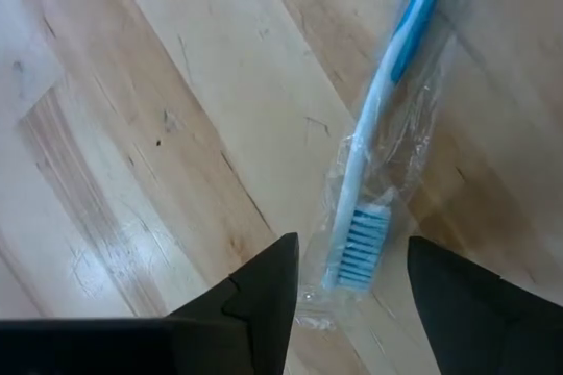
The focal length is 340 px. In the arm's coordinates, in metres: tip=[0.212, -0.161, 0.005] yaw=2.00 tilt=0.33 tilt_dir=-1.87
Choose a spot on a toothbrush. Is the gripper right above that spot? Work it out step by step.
Toothbrush: at (360, 227)
Spot straight below the gripper: (354, 249)
Gap right in the picture ≈ 0.003 m
Gap up in the picture ≈ 0.009 m
Picture right, in the arm's axes = (cos(yaw), sin(yaw)) = (cos(2.00), sin(2.00)) = (-0.416, 0.909)
Picture up, in the arm's axes = (-sin(yaw), cos(yaw)) = (-0.909, -0.416)
Move = gap right × picture right + gap up × picture up = 0.003 × (-0.416, 0.909) + 0.009 × (-0.909, -0.416) = (-0.009, -0.001) m
Goal = tip + move = (0.212, -0.161) + (-0.009, -0.001) = (0.203, -0.162) m
Length of the move = √((-0.009)² + (-0.001)²) = 0.009 m
Lined up (within 0.02 m)? 0.009 < 0.02, so yes
